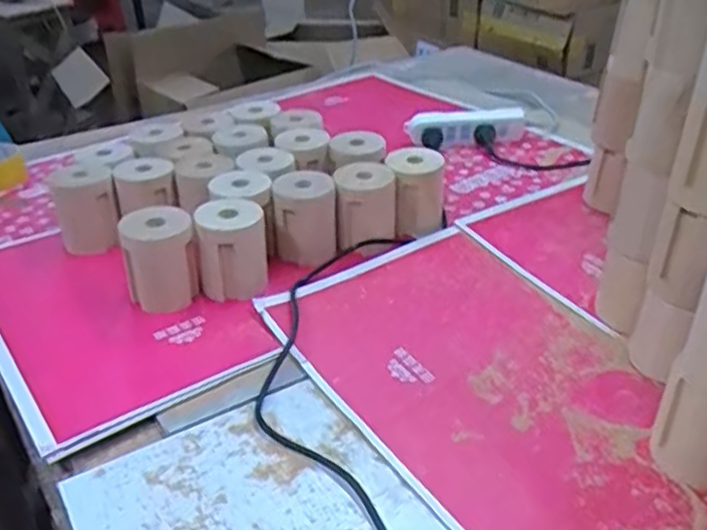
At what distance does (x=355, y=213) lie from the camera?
846 mm

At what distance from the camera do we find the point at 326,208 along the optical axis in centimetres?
84.1

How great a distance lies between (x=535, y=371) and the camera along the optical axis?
713mm

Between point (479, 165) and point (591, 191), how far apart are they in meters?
0.194

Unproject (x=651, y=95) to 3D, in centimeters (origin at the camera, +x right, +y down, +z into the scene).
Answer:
(27.1, -15.4, 61.9)

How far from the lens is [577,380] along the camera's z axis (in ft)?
2.304

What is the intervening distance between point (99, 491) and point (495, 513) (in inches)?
13.40

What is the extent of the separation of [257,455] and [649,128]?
1.556ft

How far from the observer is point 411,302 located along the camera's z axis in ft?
2.622

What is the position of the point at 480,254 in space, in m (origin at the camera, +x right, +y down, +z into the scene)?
(0.163, -0.013, 0.875)

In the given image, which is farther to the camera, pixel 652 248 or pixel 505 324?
pixel 505 324

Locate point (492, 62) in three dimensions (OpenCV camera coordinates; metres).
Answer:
(0.319, -0.463, 1.558)

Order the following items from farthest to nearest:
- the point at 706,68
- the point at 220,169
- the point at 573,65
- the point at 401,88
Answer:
1. the point at 573,65
2. the point at 401,88
3. the point at 220,169
4. the point at 706,68

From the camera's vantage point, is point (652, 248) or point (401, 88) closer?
point (652, 248)

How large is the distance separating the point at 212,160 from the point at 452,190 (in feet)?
1.175

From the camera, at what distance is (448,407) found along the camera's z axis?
26.37 inches

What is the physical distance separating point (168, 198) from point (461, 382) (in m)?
0.456

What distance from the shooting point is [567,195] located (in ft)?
3.299

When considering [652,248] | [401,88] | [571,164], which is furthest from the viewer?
[401,88]

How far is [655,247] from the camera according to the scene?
65.0cm

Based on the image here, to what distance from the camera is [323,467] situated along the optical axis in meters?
0.613

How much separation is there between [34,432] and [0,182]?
1.687 ft
